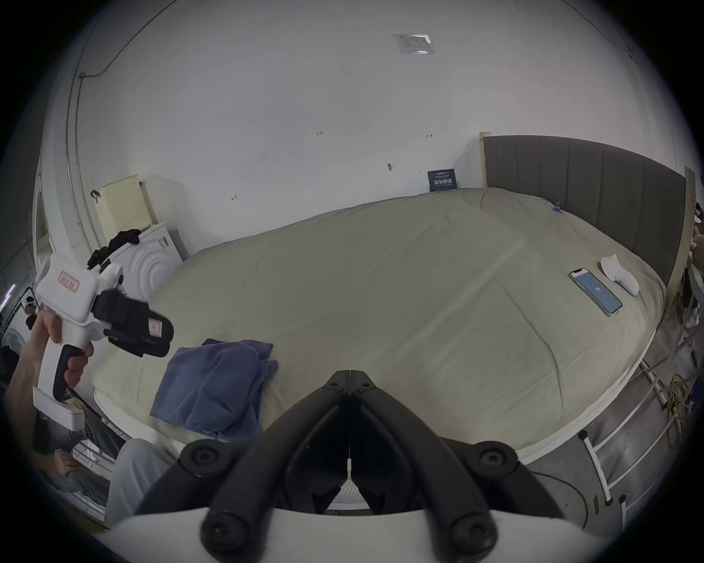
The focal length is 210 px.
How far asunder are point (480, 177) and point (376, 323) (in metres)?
1.274

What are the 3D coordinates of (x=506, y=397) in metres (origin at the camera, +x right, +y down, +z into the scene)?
(0.181, 0.136, 0.176)

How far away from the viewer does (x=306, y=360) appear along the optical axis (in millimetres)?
297

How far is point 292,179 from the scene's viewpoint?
1085 mm

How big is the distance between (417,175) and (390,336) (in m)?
1.088

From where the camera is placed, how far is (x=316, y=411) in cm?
6.9

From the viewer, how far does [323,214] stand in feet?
3.502

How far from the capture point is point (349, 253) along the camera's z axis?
57.1 cm

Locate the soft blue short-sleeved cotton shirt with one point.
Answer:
[212,385]

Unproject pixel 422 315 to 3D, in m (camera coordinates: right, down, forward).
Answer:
(0.113, 0.054, 0.322)

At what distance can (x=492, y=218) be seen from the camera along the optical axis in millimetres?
561

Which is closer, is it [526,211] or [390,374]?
[390,374]

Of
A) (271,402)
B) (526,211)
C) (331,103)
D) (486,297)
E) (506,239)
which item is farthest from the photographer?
(331,103)

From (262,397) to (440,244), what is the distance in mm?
503

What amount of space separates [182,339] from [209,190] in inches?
44.91

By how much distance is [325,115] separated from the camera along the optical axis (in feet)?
2.932

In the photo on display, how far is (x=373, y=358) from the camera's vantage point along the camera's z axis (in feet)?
0.908
